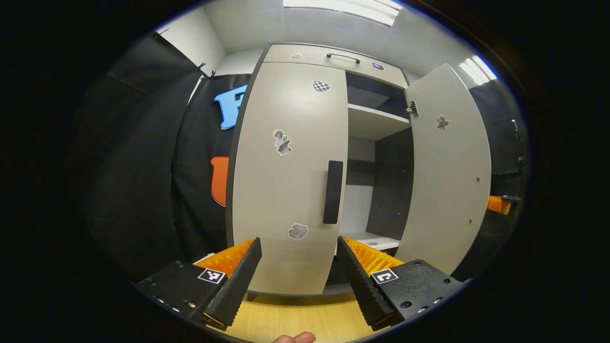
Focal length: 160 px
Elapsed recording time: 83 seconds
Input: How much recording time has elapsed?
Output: The elapsed recording time is 83 seconds.
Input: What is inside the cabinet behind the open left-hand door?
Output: The left door is closed; the right one is open.
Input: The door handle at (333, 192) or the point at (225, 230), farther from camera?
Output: the point at (225, 230)
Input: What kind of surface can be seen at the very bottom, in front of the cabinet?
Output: It is a light, wood-coloured surface.
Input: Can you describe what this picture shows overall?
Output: A wide-angle view shows a pale cabinet with stickers on it, with its right door open and its left door shut. Two black and orange gripper fingers reach in from the bottom, and large blue and orange letter shapes stand out against dark fabric on the left.
